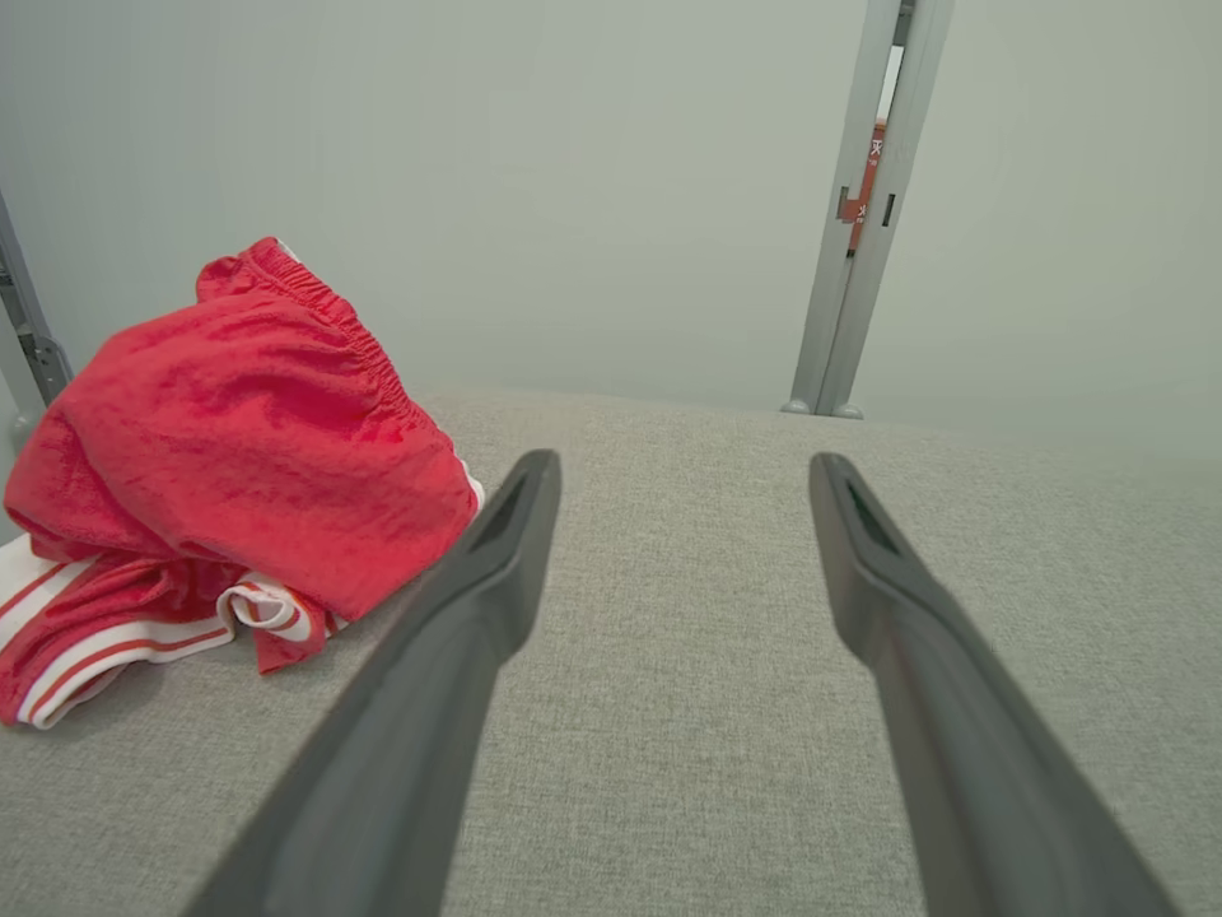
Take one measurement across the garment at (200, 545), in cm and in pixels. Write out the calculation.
Actual size ≈ 13.0 cm
Edge pixels: (74, 379), (289, 663)
Apparent size = √((289 - 74)² + (663 - 379)²) = 356 px
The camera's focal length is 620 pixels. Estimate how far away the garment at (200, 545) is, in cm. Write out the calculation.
Depth = focal length · actual size / apparent size = 620 · 13.0 / 356 = 22.6 cm
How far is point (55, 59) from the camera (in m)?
0.618
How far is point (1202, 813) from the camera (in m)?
0.220
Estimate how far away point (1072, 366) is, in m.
0.766
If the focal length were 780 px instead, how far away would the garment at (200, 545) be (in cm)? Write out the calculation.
Depth = focal length · actual size / apparent size = 780 · 13.0 / 356 = 28.5 cm
